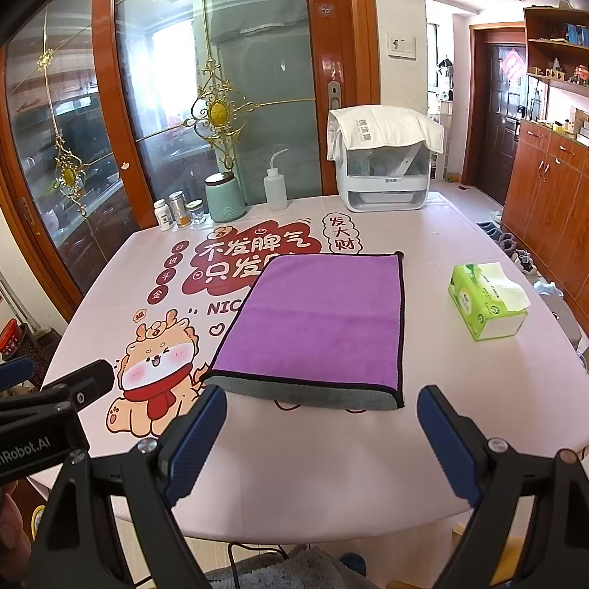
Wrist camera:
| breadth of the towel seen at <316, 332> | 0.30 meters |
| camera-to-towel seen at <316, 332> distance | 0.45 meters |
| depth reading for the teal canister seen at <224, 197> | 0.71 meters |
